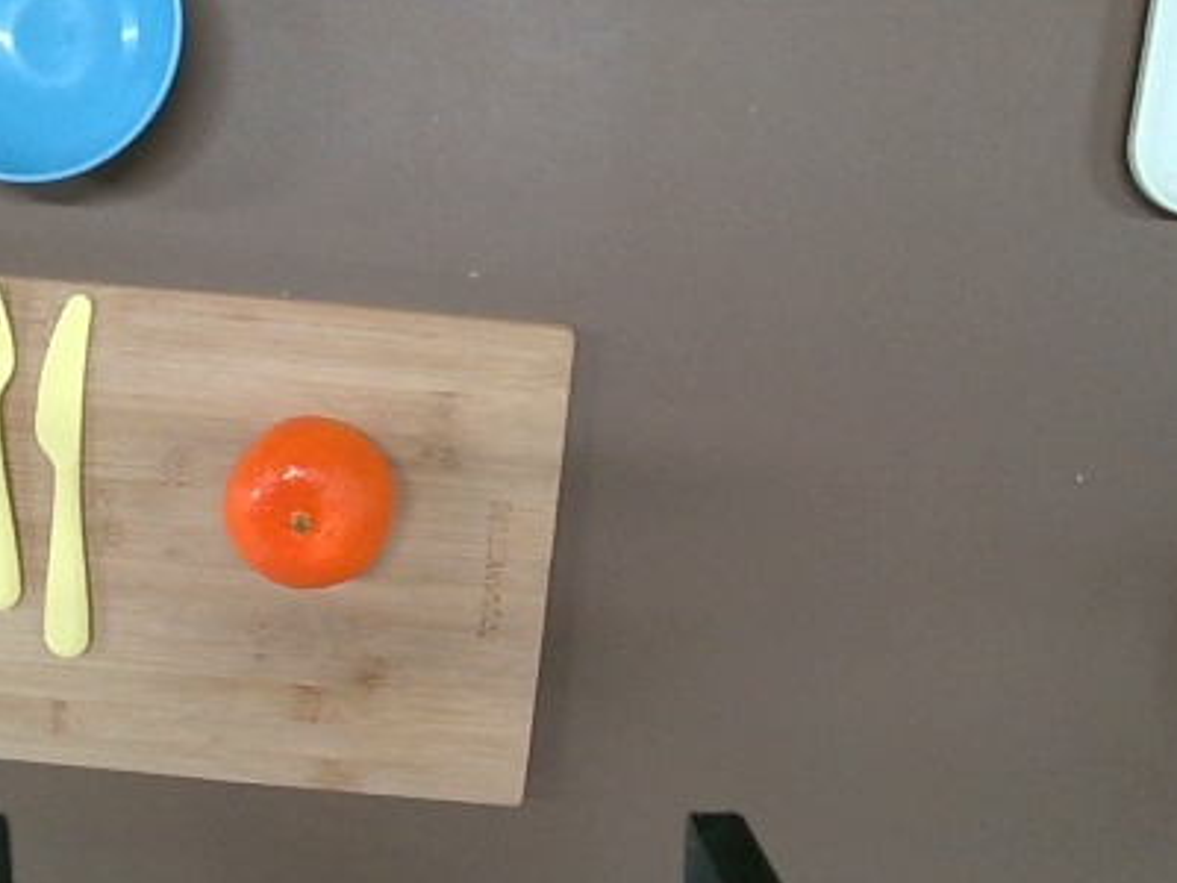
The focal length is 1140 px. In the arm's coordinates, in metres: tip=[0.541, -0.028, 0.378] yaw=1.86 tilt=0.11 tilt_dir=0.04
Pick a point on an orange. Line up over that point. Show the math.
Orange: at (313, 490)
Spot straight below the gripper: (424, 384)
Offset right in the image ≈ -0.045 m
Offset up in the image ≈ -0.033 m
Image right, in the arm's axes = (cos(yaw), sin(yaw)) = (cos(1.86), sin(1.86)) = (-0.285, 0.958)
Image up, in the arm's axes = (-sin(yaw), cos(yaw)) = (-0.958, -0.285)
Move = offset right × image right + offset up × image up = -0.045 × (-0.285, 0.958) + (-0.033) × (-0.958, -0.285) = (0.044, -0.034) m
New position = tip + move = (0.541, -0.028) + (0.044, -0.034) = (0.585, -0.062) m
Length of the move = √(0.044² + (-0.034)²) = 0.056 m
Lined up to begin with (within 0.02 m)? 0.056 ≥ 0.02, so no
